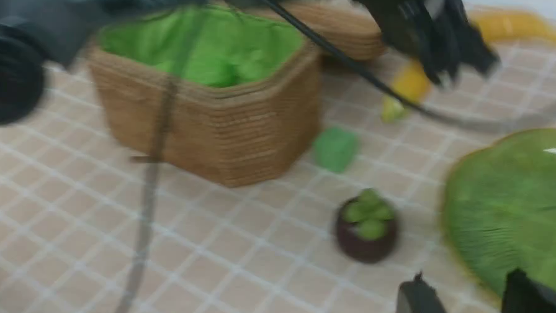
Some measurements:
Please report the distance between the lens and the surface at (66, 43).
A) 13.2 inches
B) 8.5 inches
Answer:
A) 13.2 inches
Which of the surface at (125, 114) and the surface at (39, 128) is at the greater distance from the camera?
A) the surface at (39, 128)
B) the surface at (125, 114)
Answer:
A) the surface at (39, 128)
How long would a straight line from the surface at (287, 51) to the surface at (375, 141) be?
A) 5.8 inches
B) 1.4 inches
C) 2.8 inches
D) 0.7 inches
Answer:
A) 5.8 inches
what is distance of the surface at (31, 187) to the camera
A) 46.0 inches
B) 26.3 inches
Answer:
B) 26.3 inches
